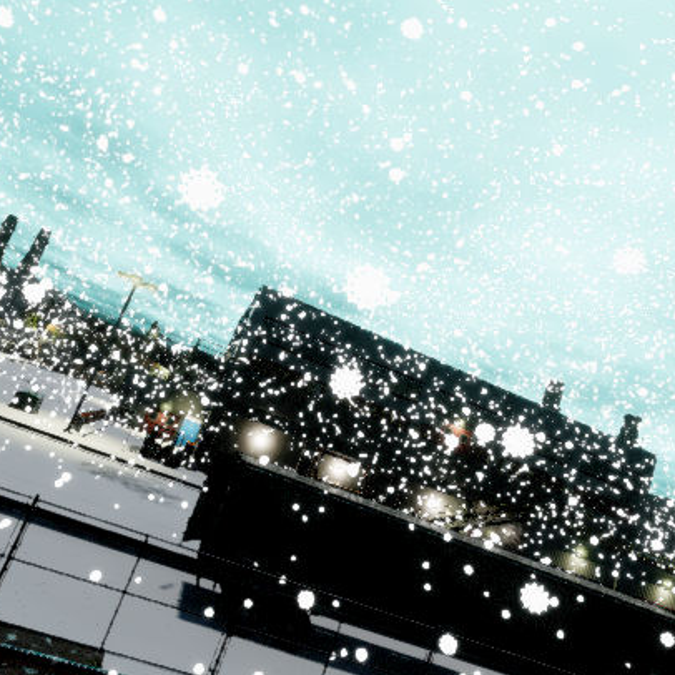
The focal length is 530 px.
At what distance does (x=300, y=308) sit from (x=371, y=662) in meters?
31.9

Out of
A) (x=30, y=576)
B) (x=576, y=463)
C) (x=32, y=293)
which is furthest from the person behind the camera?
(x=576, y=463)

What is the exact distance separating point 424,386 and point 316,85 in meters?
37.7

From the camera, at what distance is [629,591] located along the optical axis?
40938 mm

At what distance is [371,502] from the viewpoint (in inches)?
642

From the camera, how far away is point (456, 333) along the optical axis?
9456mm

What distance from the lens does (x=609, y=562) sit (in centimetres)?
4074

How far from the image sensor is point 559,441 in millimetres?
49875

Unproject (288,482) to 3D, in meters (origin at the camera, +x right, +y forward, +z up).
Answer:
(-1.30, 13.93, -3.81)

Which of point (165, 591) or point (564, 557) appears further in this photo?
point (564, 557)

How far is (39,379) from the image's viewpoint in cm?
6283

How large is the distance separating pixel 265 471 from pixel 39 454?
15.2 metres

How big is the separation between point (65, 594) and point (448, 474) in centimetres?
3701

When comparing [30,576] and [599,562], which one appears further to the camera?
[599,562]

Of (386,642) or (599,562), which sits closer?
(386,642)

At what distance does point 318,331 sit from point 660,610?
3116 cm

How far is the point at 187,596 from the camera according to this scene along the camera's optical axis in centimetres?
1455

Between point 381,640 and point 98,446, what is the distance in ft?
66.6

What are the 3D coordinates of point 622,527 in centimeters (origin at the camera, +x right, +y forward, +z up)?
(2651, 5074, -1777)

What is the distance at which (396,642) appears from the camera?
17679mm

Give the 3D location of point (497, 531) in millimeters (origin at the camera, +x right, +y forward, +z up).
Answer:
(12671, 42876, -15394)

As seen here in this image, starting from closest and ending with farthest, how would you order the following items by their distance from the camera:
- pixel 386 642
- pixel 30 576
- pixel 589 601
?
pixel 30 576 → pixel 589 601 → pixel 386 642

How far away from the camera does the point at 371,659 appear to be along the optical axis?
15300 millimetres
